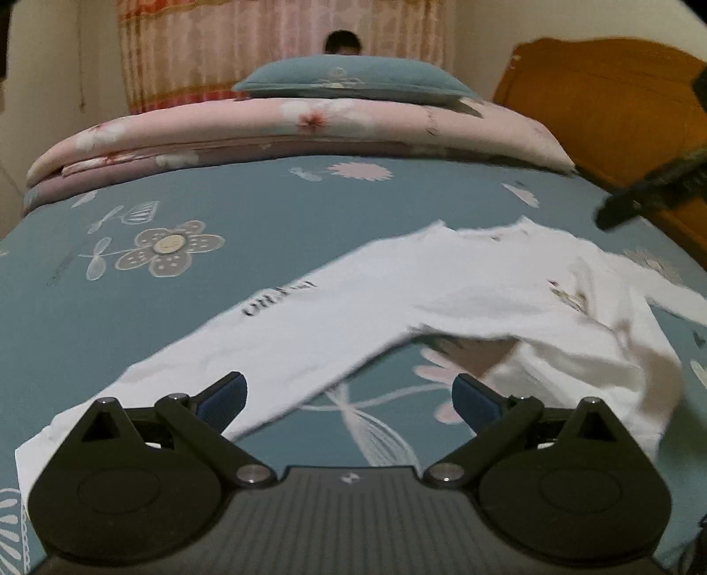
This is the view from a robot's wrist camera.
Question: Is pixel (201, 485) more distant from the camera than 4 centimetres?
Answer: Yes.

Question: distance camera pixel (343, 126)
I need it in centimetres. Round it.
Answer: Around 79 centimetres.

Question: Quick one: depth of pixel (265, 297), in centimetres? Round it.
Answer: Around 35 centimetres.

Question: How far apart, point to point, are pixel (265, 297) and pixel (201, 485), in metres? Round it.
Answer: Around 0.31 metres.

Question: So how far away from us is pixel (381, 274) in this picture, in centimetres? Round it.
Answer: Around 40 centimetres.

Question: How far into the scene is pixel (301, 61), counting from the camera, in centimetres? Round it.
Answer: Around 80 centimetres.

